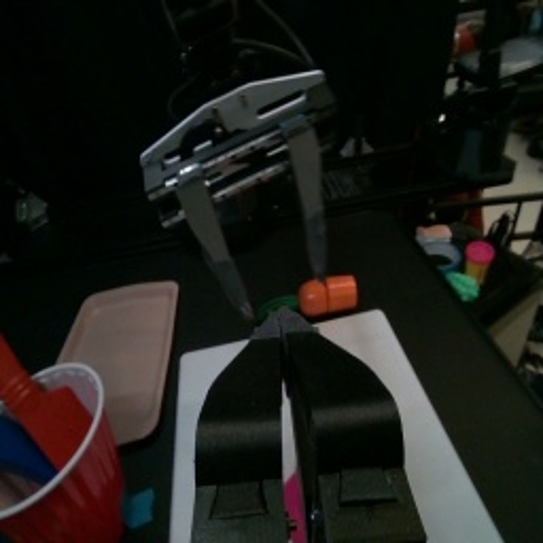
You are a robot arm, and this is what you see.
Assess if the point at (158, 26) is at a larger distance from the camera than the point at (412, 170).
=> No
Is the camera closer to the point at (448, 181) than to the point at (136, 317)?
=> No
is the point at (236, 236) further away than 80 cm from cam
=> No
Judging from the image, how far is the point at (158, 26) from the point at (172, 79), in cm? Roughly is fine.
=> Approximately 6 cm
How far does the point at (136, 166) lie from the point of view of this shot, in cm? Roughly is fine.
=> Approximately 64 cm
Length of the straight line joining the point at (412, 170) and the point at (236, 236), in cm? Roughly is fine.
=> Approximately 40 cm
If I'm looking through this camera, how far away is the point at (172, 79), in cm? Roughly is fine.
=> Approximately 57 cm
